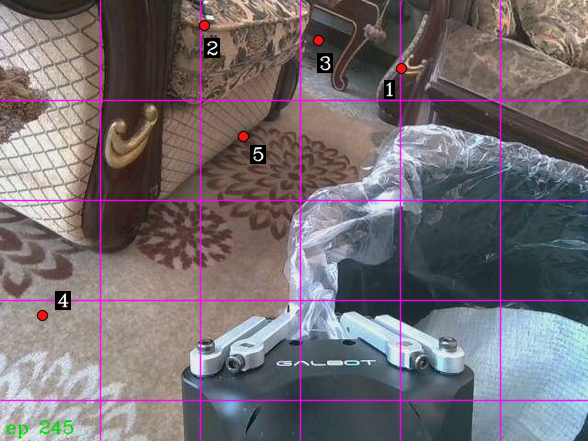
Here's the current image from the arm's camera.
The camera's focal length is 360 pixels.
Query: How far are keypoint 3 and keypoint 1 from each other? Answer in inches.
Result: 38.7
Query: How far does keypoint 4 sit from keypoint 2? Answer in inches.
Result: 21.9
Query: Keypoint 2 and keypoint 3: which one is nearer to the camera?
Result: keypoint 2
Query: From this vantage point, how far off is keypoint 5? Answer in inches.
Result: 46.7
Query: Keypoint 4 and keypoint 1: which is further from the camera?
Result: keypoint 1
